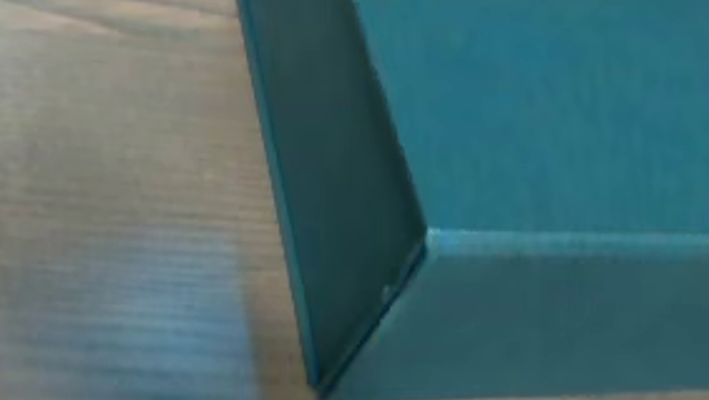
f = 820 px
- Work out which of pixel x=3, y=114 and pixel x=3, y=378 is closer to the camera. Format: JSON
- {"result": "pixel x=3, y=378"}
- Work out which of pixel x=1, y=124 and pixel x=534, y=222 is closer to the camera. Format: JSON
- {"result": "pixel x=534, y=222"}
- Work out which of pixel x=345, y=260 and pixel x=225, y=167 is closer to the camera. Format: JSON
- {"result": "pixel x=345, y=260"}
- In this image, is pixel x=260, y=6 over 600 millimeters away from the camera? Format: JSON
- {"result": false}
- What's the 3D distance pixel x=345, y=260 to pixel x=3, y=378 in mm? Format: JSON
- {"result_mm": 96}
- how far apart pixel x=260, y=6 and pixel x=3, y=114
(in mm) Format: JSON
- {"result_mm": 100}
